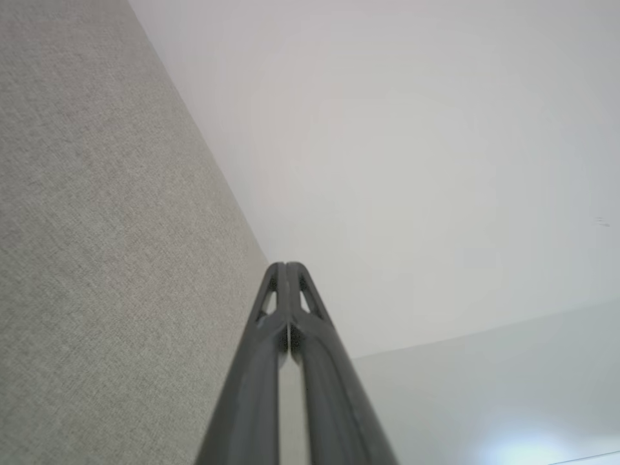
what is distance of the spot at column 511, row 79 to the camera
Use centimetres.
It's roughly 48.9 centimetres from the lens.
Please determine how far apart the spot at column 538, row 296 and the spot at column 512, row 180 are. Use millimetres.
Roughly 324 millimetres.
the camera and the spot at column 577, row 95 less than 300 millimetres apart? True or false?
false
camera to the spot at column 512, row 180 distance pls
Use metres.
Maybe 0.586 metres.
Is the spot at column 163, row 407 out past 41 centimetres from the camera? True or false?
false
